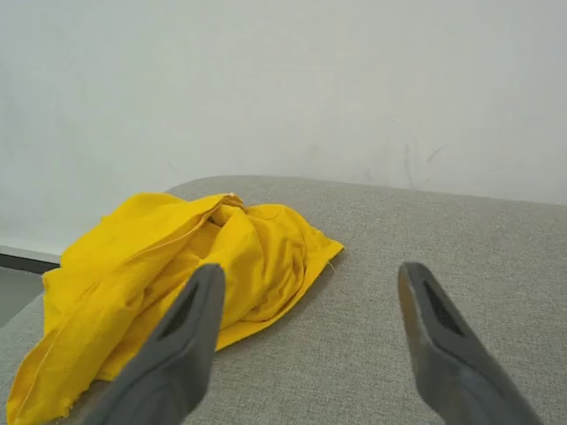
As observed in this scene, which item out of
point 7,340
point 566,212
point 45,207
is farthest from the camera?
point 45,207

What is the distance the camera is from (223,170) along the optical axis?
0.762 metres

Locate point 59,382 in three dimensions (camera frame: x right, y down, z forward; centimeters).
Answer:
(-12.4, 9.5, 25.9)

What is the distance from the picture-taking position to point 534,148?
0.568 metres

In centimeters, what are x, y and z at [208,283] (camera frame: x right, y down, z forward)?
(-1.6, 1.5, 9.7)

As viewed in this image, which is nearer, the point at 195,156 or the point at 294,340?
the point at 294,340

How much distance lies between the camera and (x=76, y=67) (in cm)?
75.9

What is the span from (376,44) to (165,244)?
42.8 centimetres

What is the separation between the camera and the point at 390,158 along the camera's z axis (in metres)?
0.648

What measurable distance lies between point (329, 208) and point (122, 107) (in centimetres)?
46.9

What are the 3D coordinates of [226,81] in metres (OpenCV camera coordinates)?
(-0.085, -0.194, 0.679)

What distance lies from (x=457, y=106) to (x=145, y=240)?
1.493 feet

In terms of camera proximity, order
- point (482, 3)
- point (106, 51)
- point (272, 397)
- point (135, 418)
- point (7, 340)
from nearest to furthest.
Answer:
point (135, 418), point (272, 397), point (7, 340), point (482, 3), point (106, 51)

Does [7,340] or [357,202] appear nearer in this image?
[7,340]

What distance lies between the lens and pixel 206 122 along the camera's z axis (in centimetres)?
72.8

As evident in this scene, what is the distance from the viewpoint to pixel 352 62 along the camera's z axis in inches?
23.56

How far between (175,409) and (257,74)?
0.625 m

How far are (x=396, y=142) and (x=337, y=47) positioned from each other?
0.507ft

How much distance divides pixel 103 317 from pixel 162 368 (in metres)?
0.194

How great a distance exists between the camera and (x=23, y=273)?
1104 millimetres

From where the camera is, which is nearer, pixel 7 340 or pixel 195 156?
pixel 7 340

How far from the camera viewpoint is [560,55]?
503 mm

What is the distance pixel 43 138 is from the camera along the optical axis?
0.869 meters
